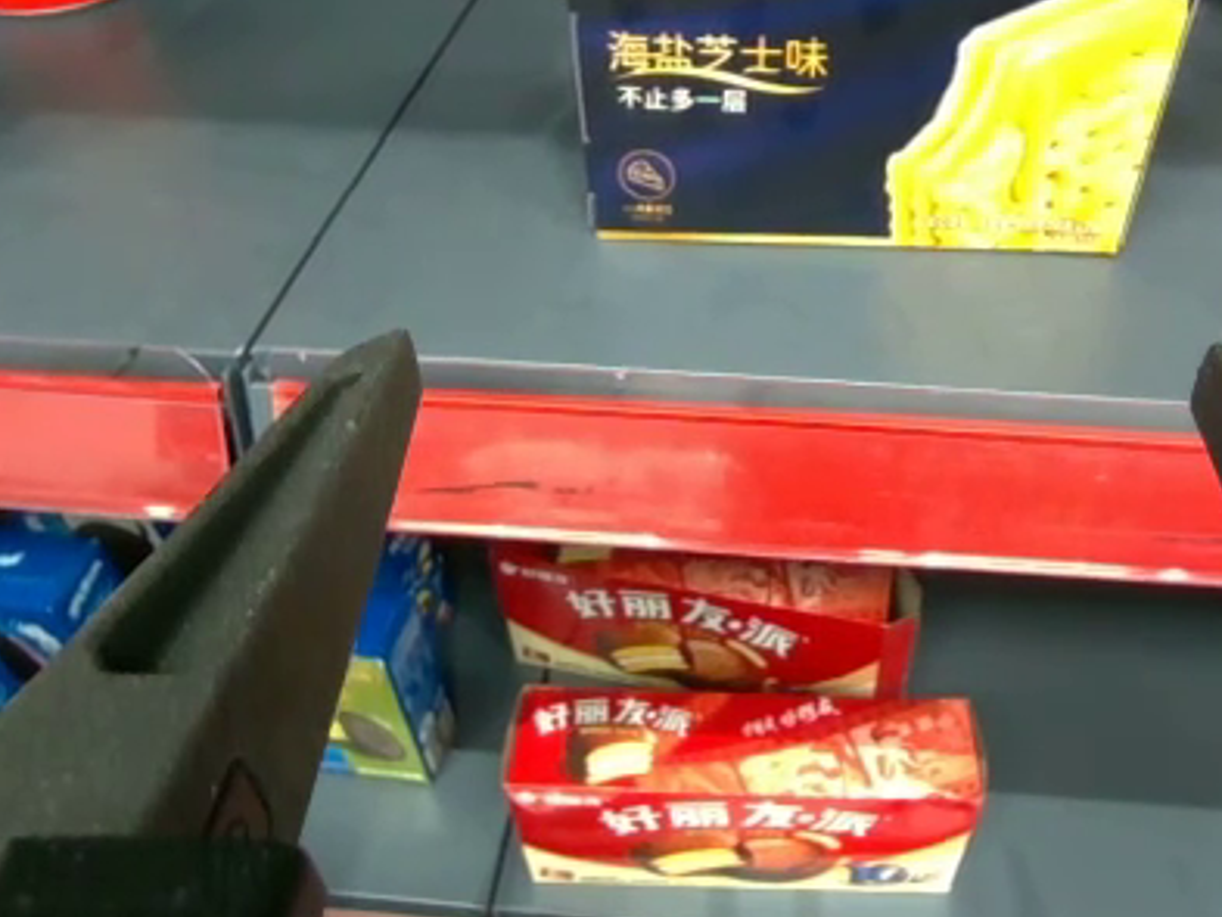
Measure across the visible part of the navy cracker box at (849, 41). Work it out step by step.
Physical span ≈ 16.7 cm
Edge pixels: (574, 31), (1179, 53)
Span in pixels = sqrt((1179 - 574)^2 + (53 - 31)^2) = 605 px
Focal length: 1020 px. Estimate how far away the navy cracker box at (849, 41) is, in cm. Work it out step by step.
Depth = focal length * physical span / span in pixels = 1020 * 16.7 / 605 = 28.2 cm
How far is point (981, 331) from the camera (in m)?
0.293
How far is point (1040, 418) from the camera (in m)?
0.276
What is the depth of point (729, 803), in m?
0.502
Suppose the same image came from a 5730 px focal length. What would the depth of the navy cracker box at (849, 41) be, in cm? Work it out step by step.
Depth = focal length * physical span / span in pixels = 5730 * 16.7 / 605 = 158.2 cm
